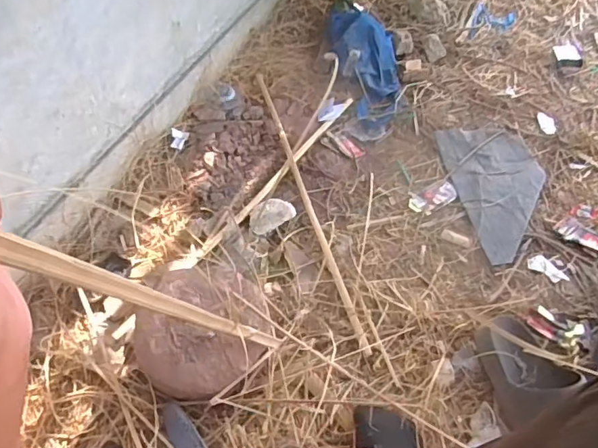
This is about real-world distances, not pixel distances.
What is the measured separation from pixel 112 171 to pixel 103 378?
418 millimetres

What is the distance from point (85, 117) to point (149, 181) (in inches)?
7.64

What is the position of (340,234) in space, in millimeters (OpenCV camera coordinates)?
(84, 23, 1023)

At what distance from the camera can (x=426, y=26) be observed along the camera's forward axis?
145.6 centimetres

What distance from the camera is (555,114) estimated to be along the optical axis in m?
1.23

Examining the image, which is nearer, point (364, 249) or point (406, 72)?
point (364, 249)

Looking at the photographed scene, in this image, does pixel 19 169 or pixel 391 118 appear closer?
pixel 19 169

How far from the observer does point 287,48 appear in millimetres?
1378

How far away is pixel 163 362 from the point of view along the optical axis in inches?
29.46

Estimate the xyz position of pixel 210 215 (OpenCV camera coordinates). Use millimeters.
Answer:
(-179, -16, 1028)

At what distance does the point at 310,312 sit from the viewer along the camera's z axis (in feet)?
3.02

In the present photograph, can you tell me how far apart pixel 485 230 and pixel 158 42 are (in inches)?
29.48

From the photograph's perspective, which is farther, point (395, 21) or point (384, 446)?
point (395, 21)

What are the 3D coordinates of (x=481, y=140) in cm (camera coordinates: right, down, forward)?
(42.3, -19.2, 118.5)

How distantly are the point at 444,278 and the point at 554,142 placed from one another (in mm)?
478

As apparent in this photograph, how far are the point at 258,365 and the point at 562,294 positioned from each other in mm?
568

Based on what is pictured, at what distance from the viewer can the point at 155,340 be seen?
0.76 meters

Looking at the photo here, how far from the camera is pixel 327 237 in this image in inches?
40.15

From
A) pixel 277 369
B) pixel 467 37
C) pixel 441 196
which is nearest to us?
pixel 277 369

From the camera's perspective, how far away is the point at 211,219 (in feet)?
3.29

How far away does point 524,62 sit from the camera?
1.35m

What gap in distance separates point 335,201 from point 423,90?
0.43m

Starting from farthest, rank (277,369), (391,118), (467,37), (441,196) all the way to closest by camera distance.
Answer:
(467,37), (391,118), (441,196), (277,369)
